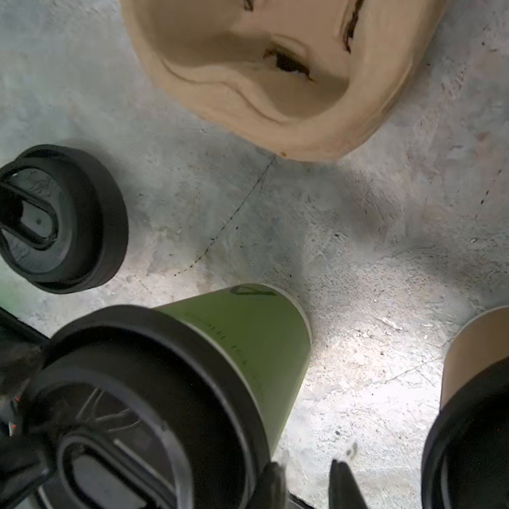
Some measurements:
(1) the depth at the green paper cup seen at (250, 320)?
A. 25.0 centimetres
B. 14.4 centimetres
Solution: B
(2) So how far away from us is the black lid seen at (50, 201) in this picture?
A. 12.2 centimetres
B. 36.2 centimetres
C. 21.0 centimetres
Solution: C
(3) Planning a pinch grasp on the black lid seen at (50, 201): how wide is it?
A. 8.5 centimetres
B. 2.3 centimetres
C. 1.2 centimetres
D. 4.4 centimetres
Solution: A
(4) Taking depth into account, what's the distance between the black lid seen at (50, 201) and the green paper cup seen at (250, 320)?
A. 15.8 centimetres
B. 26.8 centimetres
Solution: A
